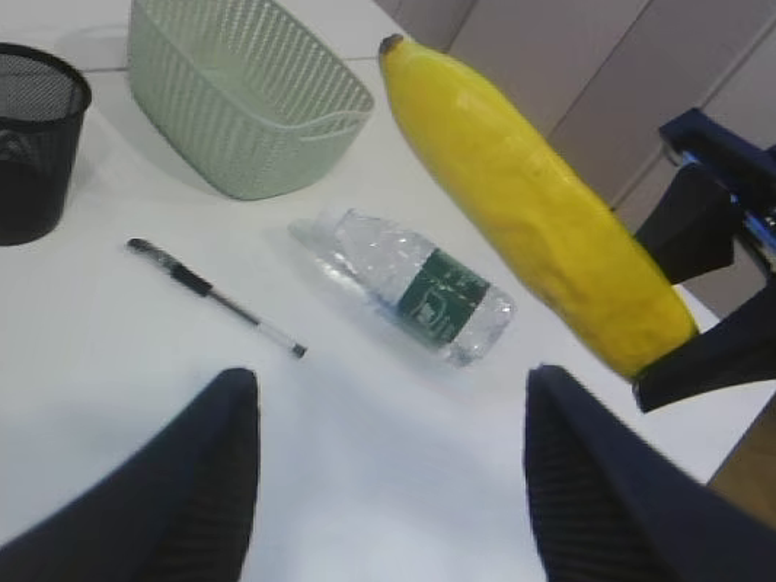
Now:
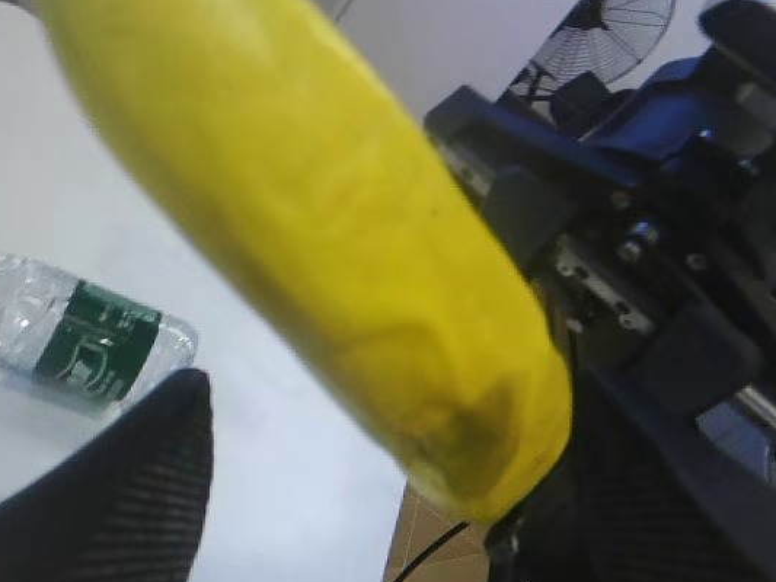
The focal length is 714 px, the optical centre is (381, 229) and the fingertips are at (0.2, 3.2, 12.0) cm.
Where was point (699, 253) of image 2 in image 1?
out of view
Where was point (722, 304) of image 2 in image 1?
out of view
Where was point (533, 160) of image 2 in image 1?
[724, 156]
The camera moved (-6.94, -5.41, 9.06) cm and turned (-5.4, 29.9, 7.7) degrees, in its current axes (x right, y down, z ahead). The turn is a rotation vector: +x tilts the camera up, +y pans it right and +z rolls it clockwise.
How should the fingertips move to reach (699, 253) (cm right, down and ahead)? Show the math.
Match in image 1: out of view, so can't triangulate
Depth by eye ≈ 20.2 cm
Right of the camera = (x − centre x) × depth / focal length = (699 − 381) × 20.2 / 714 = 9.0 cm
Down from the camera = (y − centre y) × depth / focal length = (253 − 229) × 20.2 / 714 = 0.7 cm
Offset = (right, down, depth) − fingertips = (9.0, 0.7, 20.2) − (0.2, 3.2, 12.0) = (8.8, -2.5, 8.2) cm
Would closing now pinch that exact spot? no
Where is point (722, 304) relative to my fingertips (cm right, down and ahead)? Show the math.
Match in image 1: out of view, so can't triangulate
Depth by eye ≈ 20.0 cm
Right of the camera = (x − centre x) × depth / focal length = (722 − 381) × 20.0 / 714 = 9.6 cm
Down from the camera = (y − centre y) × depth / focal length = (304 − 229) × 20.0 / 714 = 2.1 cm
Offset = (right, down, depth) − fingertips = (9.6, 2.1, 20.0) − (0.2, 3.2, 12.0) = (9.4, -1.1, 8.0) cm
Would closing now pinch that exact spot? no
